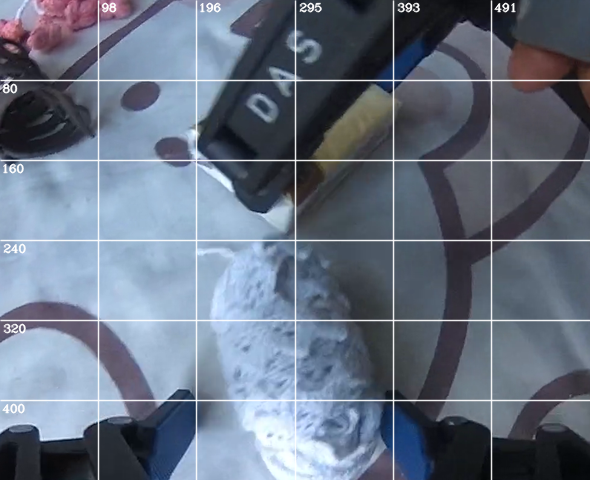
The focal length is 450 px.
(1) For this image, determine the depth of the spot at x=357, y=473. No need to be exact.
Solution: around 5 inches
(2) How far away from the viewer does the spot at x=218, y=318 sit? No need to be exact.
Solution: around 5 inches
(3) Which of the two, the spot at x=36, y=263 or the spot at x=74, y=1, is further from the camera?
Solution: the spot at x=74, y=1
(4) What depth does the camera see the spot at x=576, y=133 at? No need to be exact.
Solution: around 9 inches
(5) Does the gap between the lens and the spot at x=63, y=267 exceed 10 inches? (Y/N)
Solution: N
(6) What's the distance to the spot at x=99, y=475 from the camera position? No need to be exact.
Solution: around 3 inches
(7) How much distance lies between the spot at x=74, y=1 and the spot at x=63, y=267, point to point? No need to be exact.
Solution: around 7 inches
